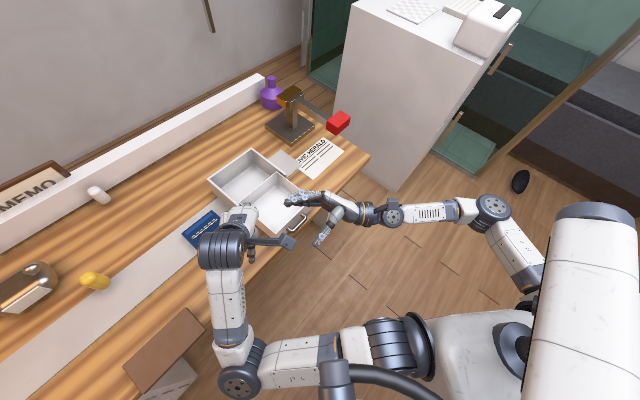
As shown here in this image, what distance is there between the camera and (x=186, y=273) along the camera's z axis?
74.5 centimetres

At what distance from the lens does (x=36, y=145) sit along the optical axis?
5.113 ft

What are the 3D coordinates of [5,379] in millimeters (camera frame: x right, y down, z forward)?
(-745, 425, 578)

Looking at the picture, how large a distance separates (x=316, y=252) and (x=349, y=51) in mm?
1209

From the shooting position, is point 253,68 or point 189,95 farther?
point 253,68

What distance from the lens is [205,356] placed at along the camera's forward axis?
1.256 metres

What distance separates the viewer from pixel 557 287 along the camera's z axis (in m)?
0.265

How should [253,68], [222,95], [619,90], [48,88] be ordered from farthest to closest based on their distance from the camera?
[253,68] → [619,90] → [48,88] → [222,95]

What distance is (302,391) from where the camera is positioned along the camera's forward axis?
4.007 feet

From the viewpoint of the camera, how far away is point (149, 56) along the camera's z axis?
1.751m

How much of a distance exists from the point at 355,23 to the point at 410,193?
120.0cm

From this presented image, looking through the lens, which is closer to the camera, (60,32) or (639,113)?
(60,32)

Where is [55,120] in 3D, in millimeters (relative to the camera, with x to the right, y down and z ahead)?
(-1687, -507, 1558)

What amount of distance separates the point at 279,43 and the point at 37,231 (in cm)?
260.6

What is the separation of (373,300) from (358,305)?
0.325ft

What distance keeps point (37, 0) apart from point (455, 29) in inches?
81.74

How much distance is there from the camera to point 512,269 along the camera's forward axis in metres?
0.551

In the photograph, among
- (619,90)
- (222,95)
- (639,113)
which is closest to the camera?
(222,95)

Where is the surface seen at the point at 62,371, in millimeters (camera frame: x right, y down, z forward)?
(-634, 422, 602)

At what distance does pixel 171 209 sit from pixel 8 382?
0.529 metres

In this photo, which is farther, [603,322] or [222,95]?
[222,95]

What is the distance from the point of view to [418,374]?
39.0 cm

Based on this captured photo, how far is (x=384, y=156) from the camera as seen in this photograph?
5.591ft
